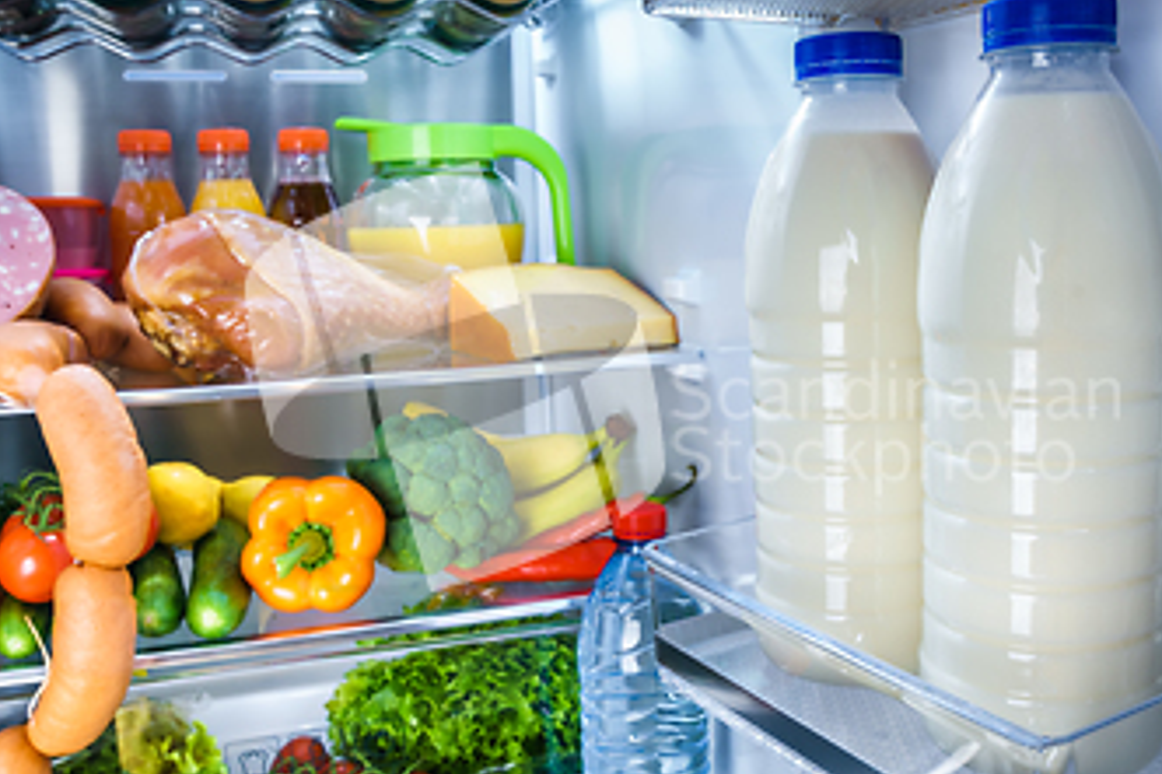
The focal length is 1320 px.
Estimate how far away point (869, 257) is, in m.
0.460
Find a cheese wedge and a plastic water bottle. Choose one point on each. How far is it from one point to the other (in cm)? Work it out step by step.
Cheese wedge: pixel (551, 313), depth ≈ 76.8 cm
Plastic water bottle: pixel (638, 751), depth ≈ 77.3 cm
Gap across the image ≈ 26.0 cm
Depth gap = 77.3 − 76.8 = 0.5 cm
Distance = √(gap across the image² + depth gap²) = √(26.0² + 0.5²) = 26.0 cm
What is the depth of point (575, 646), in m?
0.774
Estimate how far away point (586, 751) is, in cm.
76.8
